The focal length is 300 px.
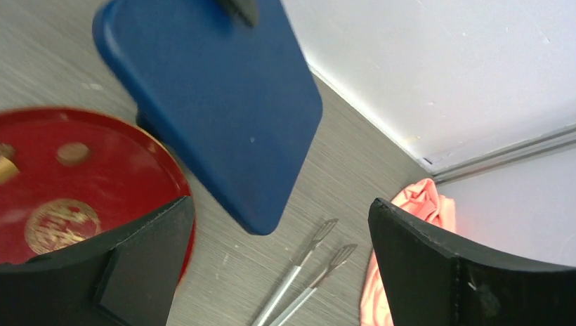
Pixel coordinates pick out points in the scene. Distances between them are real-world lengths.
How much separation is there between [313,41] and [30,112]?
505 mm

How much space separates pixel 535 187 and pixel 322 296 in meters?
0.456

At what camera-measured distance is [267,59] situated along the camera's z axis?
249 millimetres

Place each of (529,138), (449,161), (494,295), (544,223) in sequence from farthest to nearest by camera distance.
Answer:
1. (449,161)
2. (529,138)
3. (544,223)
4. (494,295)

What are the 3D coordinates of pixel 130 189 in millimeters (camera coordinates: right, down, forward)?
(-212, 36, 404)

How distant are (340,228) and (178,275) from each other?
468 mm

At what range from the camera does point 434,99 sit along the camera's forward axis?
64.3 centimetres

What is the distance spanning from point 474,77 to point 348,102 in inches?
9.83

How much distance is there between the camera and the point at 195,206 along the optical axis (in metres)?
0.445

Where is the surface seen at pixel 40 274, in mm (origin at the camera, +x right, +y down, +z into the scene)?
(-47, 21, 56)

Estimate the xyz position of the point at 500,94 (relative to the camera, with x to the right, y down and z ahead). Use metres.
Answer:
(0.405, -0.130, 0.579)

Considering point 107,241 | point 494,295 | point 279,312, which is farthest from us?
point 279,312

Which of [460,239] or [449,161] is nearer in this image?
[460,239]

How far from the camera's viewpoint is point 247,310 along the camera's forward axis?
1.424 ft

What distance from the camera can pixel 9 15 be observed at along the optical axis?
0.402m

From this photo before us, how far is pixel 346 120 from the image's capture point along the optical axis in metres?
0.679

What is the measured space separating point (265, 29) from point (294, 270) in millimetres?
369

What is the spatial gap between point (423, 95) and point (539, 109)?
0.669ft

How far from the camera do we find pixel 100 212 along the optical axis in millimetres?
378

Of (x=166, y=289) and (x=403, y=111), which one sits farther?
(x=403, y=111)

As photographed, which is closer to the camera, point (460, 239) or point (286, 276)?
point (460, 239)

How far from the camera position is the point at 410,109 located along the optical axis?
26.90 inches

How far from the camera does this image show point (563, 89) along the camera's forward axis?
53.1cm
